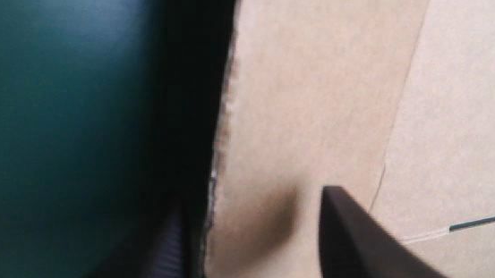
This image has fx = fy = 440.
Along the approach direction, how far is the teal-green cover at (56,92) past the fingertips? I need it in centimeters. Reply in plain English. 0.6 centimeters ahead.
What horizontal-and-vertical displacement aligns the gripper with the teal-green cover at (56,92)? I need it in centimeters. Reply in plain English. 5.0 centimeters left and 3.5 centimeters up should do it.
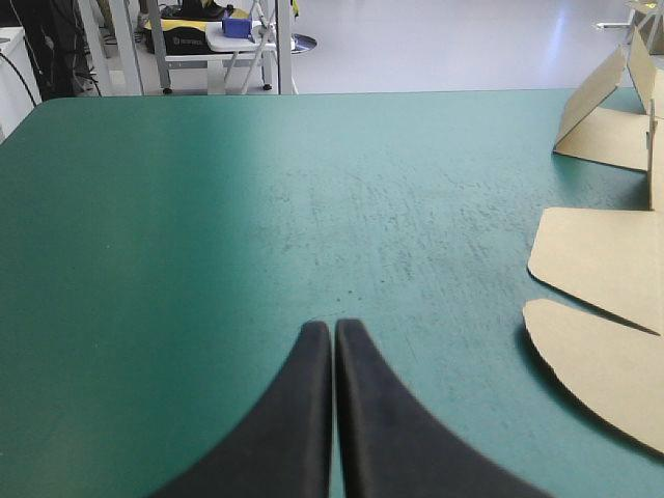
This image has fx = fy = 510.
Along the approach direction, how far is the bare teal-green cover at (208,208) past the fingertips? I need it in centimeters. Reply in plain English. 38.2 centimeters ahead.
